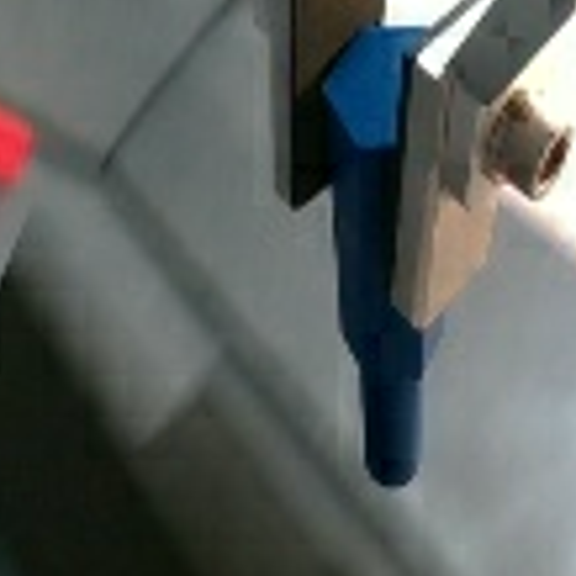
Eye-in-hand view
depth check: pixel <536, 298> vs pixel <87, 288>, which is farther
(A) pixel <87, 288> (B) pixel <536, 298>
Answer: B
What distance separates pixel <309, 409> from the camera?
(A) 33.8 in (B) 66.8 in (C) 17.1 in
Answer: C
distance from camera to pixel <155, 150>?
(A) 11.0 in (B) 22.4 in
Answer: B
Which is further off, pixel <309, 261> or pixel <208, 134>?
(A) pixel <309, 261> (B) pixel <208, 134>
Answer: B
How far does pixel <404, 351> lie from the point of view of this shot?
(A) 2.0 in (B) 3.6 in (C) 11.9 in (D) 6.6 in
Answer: D
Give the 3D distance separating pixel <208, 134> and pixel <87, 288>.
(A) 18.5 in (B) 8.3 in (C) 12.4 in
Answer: B
